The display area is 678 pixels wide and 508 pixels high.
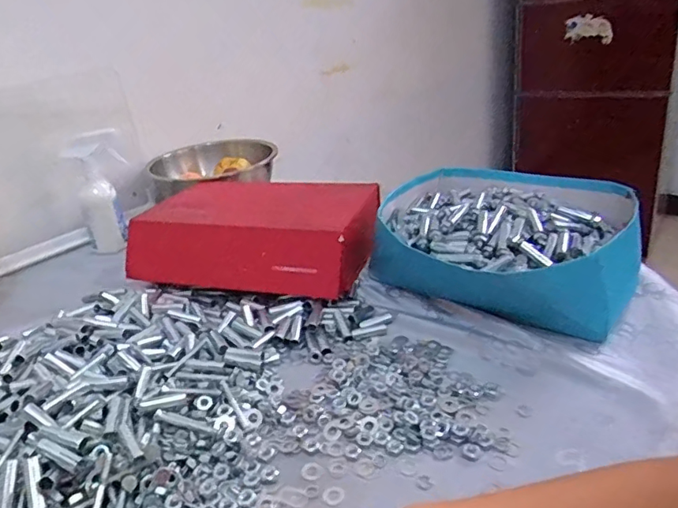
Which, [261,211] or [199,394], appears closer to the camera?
[199,394]

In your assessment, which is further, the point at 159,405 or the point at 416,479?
the point at 159,405

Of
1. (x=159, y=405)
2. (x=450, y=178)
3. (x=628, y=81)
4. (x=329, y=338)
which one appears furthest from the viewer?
(x=628, y=81)

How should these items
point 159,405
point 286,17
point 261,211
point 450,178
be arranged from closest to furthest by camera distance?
point 159,405 < point 261,211 < point 450,178 < point 286,17

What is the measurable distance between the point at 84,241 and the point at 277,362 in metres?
0.480

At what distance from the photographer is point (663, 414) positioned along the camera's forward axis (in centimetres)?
44.7

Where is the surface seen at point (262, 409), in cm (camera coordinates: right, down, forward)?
(-7.0, 14.2, 48.6)

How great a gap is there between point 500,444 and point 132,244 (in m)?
0.521

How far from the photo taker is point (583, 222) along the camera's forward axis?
24.97 inches

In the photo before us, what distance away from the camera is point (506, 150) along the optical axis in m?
2.295

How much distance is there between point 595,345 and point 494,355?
0.099 meters

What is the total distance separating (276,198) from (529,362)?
0.415 m

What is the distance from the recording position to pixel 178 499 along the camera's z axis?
1.323 ft

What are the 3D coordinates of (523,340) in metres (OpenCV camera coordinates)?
(0.185, 0.086, 0.536)

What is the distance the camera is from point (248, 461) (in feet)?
1.435

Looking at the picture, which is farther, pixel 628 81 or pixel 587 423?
pixel 628 81

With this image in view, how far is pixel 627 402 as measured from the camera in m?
0.459

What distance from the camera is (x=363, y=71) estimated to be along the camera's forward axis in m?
1.719

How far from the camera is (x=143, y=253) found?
0.709 metres

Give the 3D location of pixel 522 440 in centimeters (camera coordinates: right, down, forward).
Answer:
(14.9, 15.1, 43.6)

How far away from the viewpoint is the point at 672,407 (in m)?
0.454

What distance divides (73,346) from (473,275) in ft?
1.422

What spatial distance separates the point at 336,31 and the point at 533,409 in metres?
1.331
